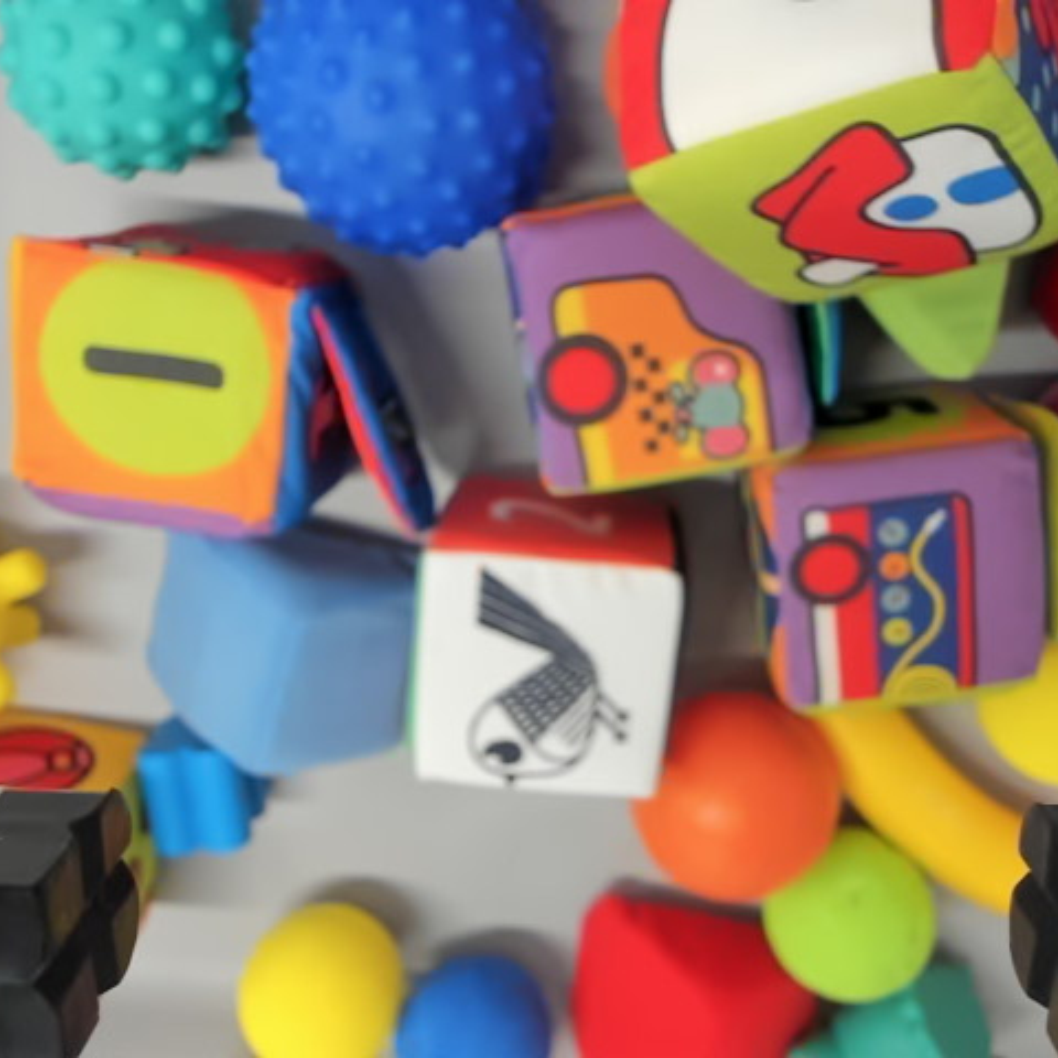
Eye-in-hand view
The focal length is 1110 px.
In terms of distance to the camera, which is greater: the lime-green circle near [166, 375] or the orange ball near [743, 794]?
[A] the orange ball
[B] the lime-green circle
A

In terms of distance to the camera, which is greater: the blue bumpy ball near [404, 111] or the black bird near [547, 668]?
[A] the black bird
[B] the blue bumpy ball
A

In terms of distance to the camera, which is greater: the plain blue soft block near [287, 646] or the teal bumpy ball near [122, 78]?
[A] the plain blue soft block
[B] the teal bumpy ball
A

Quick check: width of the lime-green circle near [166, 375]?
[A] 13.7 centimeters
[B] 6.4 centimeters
B

